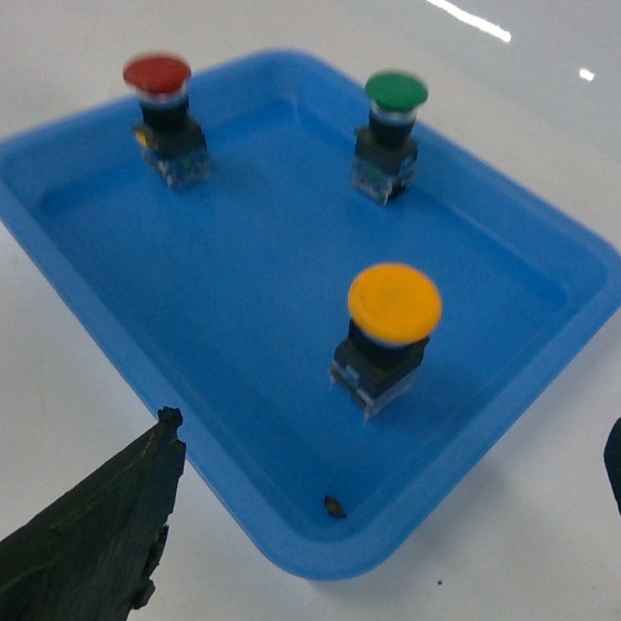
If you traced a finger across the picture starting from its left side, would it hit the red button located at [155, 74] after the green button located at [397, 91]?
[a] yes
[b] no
[b] no
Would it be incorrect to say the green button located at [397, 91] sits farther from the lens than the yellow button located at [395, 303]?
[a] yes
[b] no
[b] no
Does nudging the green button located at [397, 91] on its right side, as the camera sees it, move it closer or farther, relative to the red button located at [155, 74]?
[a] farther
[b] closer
[b] closer
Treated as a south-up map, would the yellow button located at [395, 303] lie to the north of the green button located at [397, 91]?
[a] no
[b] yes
[b] yes
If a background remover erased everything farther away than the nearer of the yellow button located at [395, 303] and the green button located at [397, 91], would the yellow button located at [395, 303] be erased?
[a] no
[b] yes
[a] no
